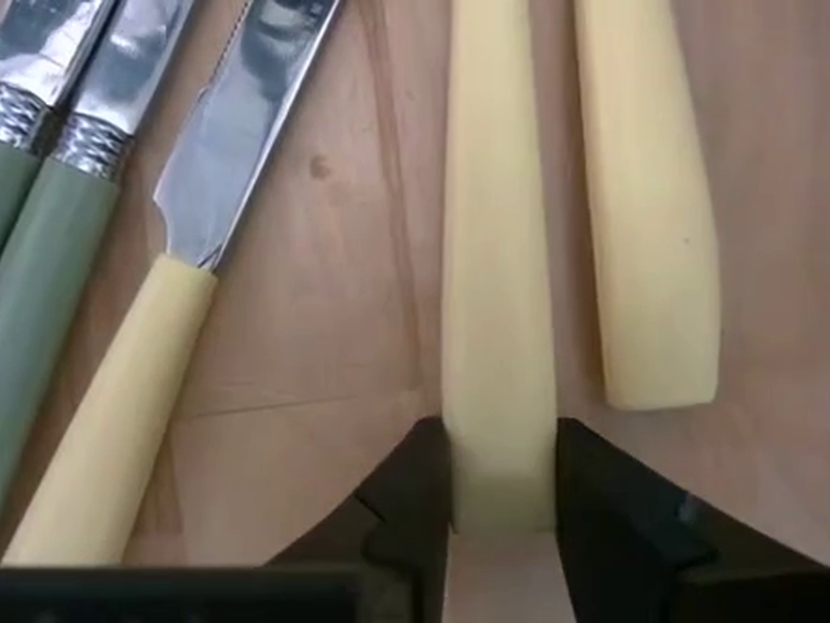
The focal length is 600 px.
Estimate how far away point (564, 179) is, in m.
0.10
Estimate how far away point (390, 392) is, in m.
0.10
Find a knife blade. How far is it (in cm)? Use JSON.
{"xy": [47, 30], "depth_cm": 9.2}
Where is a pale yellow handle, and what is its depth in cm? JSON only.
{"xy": [81, 515], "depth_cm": 8.7}
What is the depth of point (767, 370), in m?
0.10
